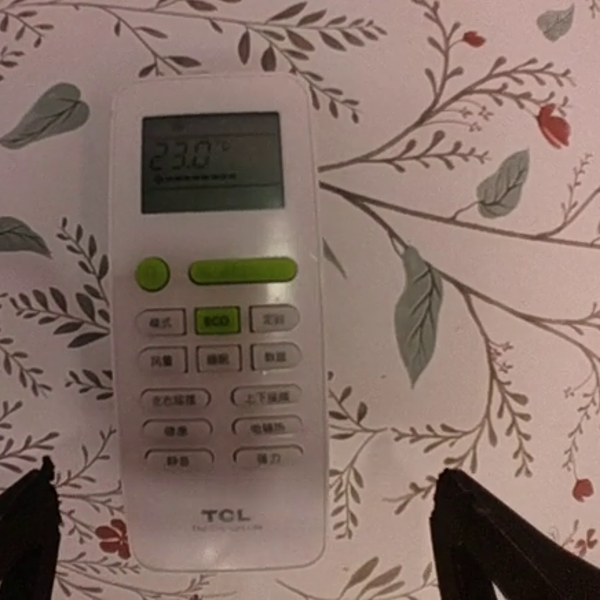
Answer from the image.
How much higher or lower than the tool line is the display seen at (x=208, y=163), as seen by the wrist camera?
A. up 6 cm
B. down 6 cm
A.

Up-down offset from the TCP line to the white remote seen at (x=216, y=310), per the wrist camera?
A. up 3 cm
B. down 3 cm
A.

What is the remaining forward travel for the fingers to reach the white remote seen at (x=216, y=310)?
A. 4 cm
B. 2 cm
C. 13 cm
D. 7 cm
A.

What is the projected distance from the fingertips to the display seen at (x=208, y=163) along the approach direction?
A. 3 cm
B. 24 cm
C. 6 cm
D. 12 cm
C.

